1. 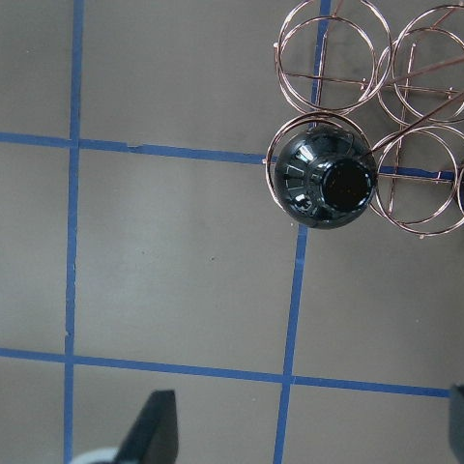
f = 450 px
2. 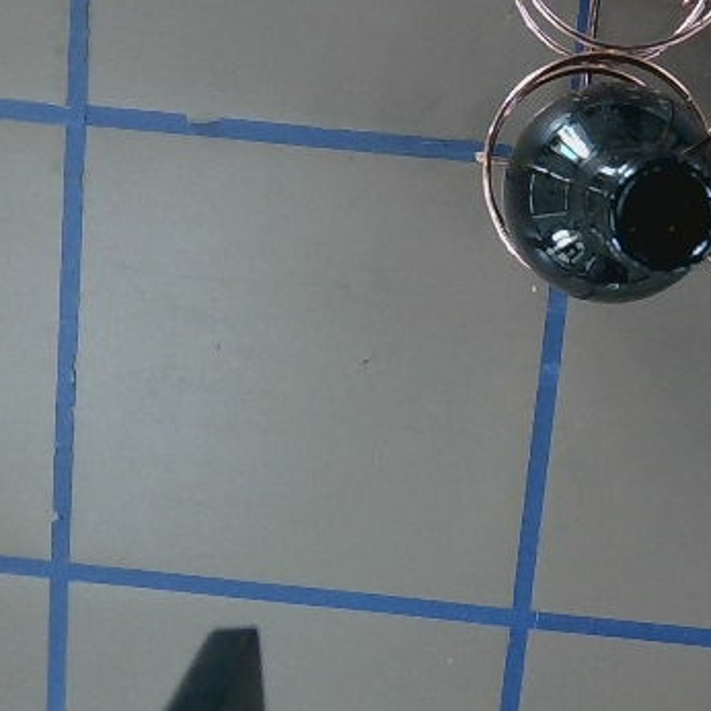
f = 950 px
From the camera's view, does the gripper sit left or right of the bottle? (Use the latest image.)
left

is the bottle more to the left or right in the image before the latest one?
right

